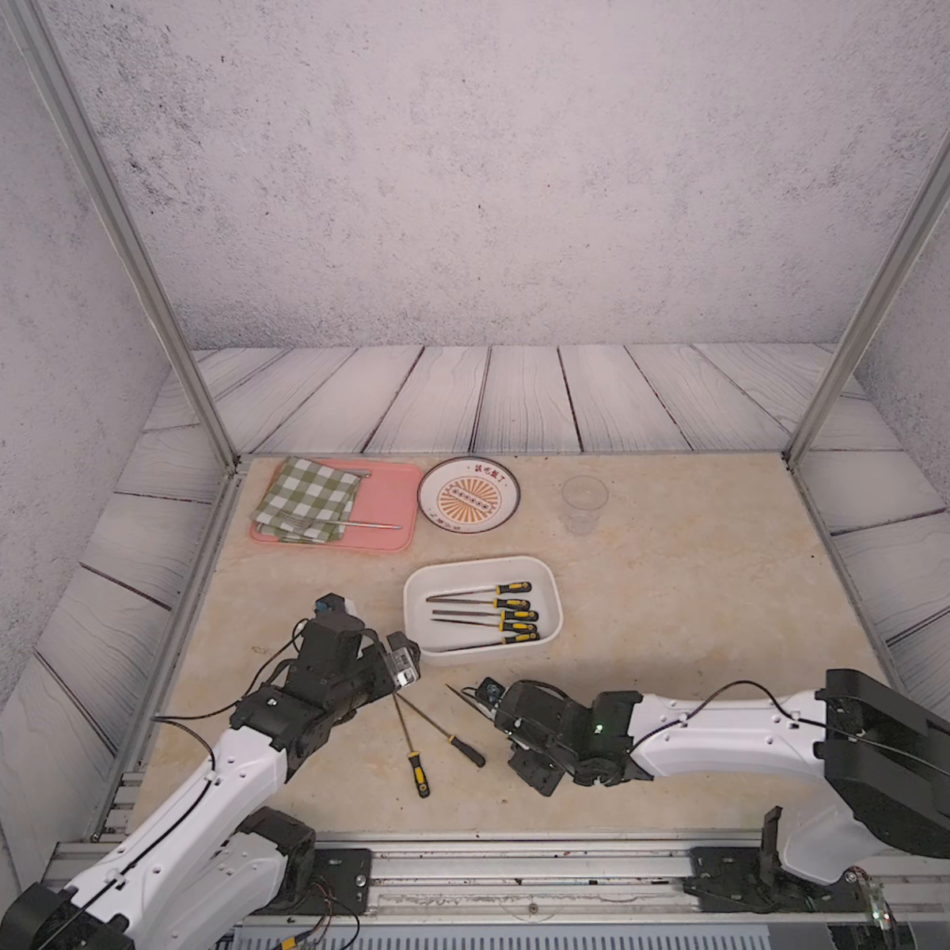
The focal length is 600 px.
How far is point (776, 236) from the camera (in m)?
0.94
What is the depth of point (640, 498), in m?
1.17
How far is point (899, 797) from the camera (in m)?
0.42
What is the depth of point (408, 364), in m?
1.11
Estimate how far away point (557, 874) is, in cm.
76.2
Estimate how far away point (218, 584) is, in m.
1.05
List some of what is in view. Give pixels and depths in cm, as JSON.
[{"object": "clear plastic cup", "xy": [583, 497], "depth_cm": 110.7}, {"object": "aluminium base rail", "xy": [430, 881], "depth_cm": 75.9}, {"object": "green checked cloth", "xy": [307, 500], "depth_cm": 114.7}, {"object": "round patterned plate", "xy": [463, 495], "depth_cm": 116.7}, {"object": "metal rod on tray", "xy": [347, 522], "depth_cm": 112.0}, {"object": "pink plastic tray", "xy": [387, 507], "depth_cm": 114.2}]
